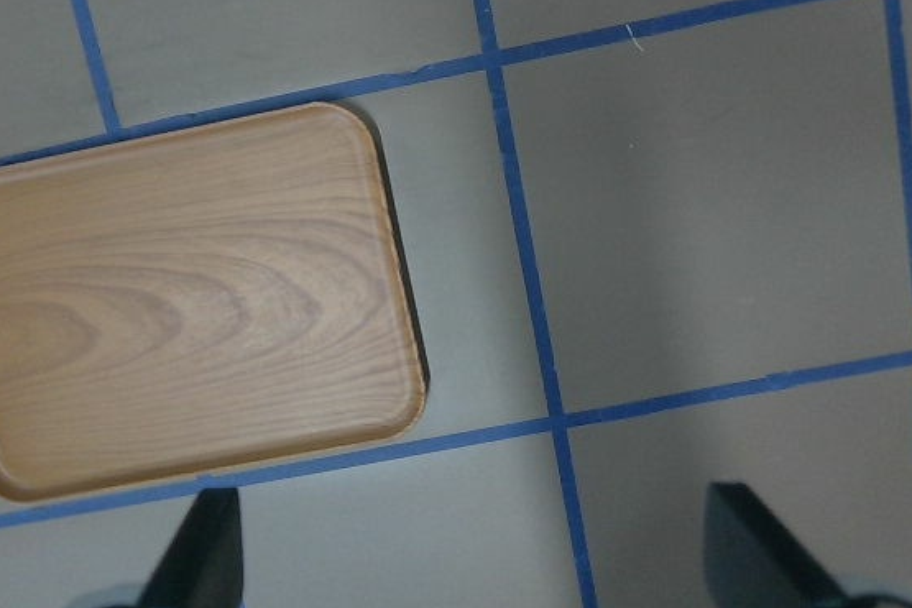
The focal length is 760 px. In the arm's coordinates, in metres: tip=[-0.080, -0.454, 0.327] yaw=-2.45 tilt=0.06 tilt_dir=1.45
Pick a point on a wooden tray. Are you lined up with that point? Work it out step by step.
Wooden tray: at (176, 303)
Where the gripper would land: (449, 246)
Gap right in the image ≈ -0.179 m
Gap up in the image ≈ -0.037 m
Image right, in the arm's axes = (cos(yaw), sin(yaw)) = (cos(-2.45), sin(-2.45)) = (-0.770, -0.638)
Image up, in the arm's axes = (-sin(yaw), cos(yaw)) = (0.638, -0.770)
Move = gap right × image right + gap up × image up = -0.179 × (-0.770, -0.638) + (-0.037) × (0.638, -0.770) = (0.114, 0.143) m
Target = tip + move = (-0.080, -0.454) + (0.114, 0.143) = (0.034, -0.311) m
Distance to move = √(0.114² + 0.143²) = 0.183 m
Lined up (within 0.02 m)? 0.183 ≥ 0.02, so no
